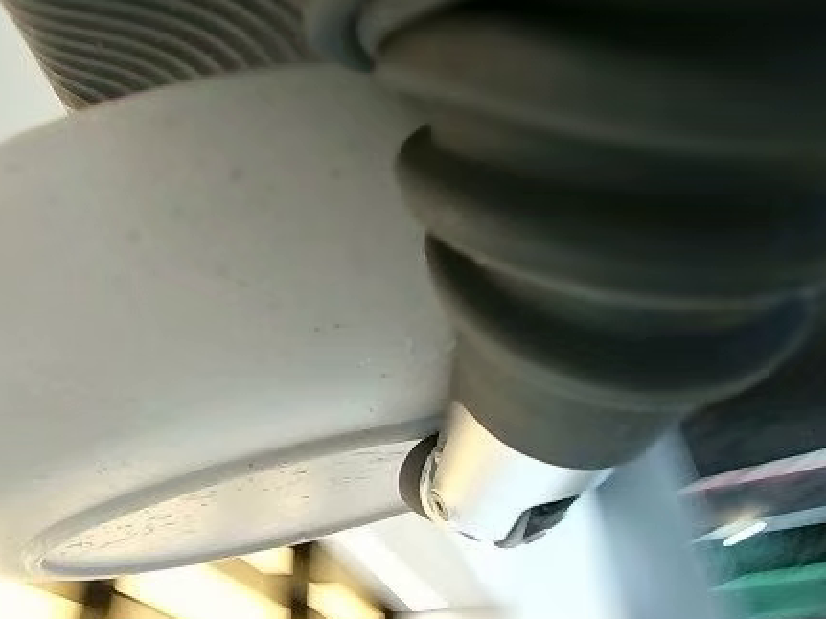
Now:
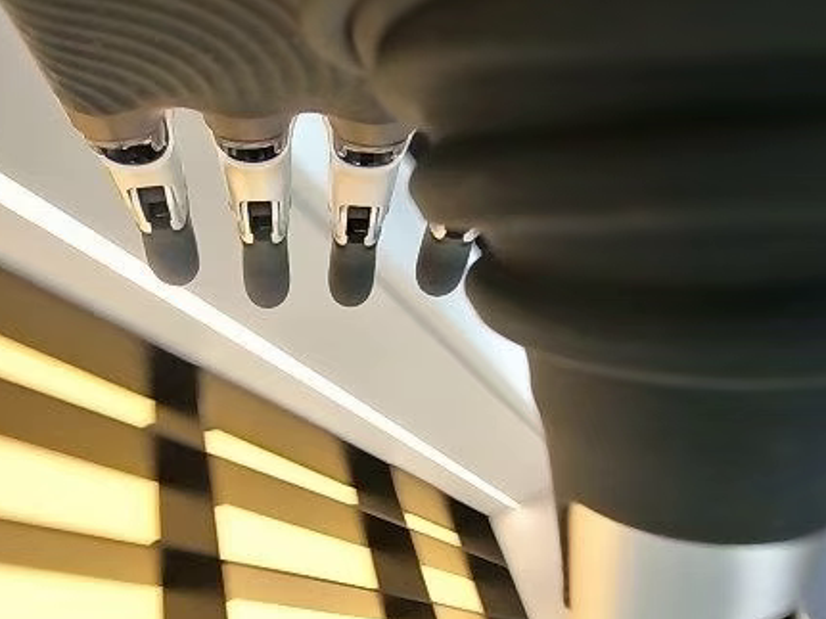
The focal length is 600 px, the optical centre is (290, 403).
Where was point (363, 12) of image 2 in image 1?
on the gripper
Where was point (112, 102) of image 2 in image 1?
on the gripper
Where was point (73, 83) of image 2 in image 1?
on the gripper
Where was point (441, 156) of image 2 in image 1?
on the gripper
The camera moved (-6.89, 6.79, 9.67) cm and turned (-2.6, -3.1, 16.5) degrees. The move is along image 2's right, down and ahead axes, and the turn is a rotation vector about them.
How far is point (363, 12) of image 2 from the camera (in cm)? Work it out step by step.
In image 1: it moves with the camera, so can't triangulate
Estimated depth ≈ 6.2 cm
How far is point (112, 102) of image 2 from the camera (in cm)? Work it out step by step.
In image 1: it moves with the camera, so can't triangulate
Estimated depth ≈ 9.4 cm
